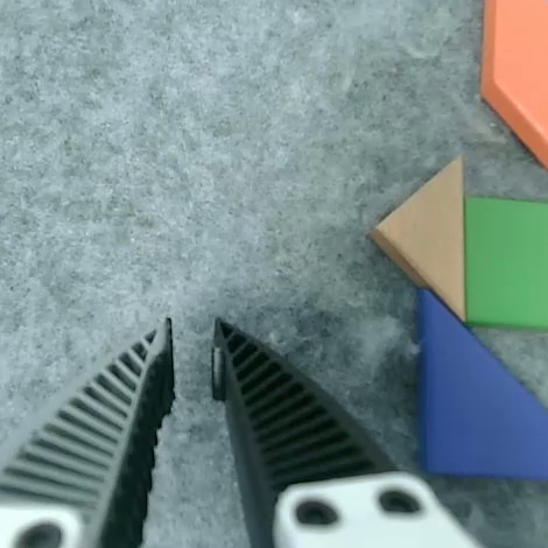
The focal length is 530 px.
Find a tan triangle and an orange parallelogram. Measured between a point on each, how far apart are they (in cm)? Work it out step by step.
Tan triangle: pixel (433, 232), depth ≈ 14.6 cm
Orange parallelogram: pixel (529, 70), depth ≈ 15.6 cm
Gap in the image plane ≈ 5.8 cm
Depth gap = 15.6 − 14.6 = 1.0 cm
Total distance = √(gap in the image plane² + depth gap²) = √(5.8² + 1.0²) = 5.9 cm
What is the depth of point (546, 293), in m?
0.142
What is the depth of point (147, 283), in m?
0.155
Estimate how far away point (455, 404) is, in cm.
13.6
